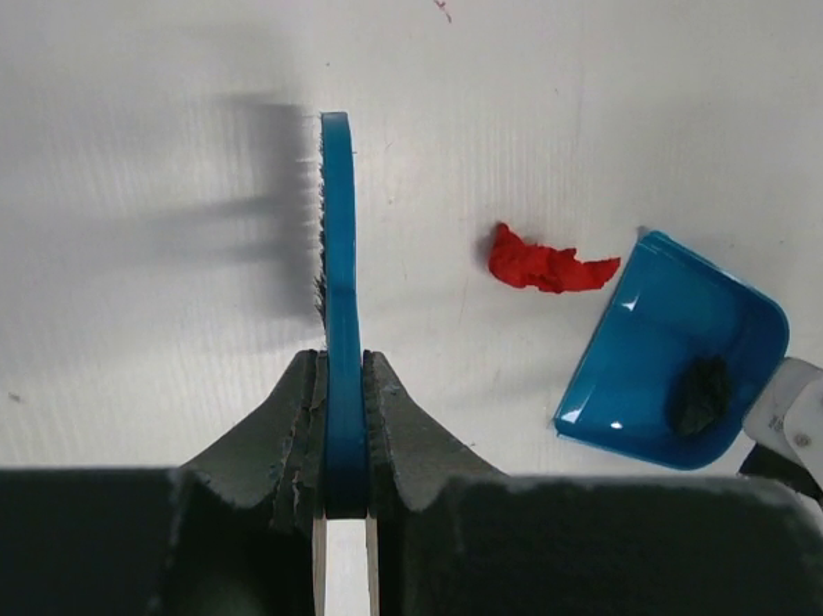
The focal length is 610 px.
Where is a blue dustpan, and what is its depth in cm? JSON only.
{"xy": [686, 313], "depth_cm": 37.7}
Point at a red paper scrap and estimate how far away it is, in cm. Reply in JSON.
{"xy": [528, 265], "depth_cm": 30.3}
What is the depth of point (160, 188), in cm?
23.1
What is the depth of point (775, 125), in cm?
36.5
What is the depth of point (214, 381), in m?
0.26
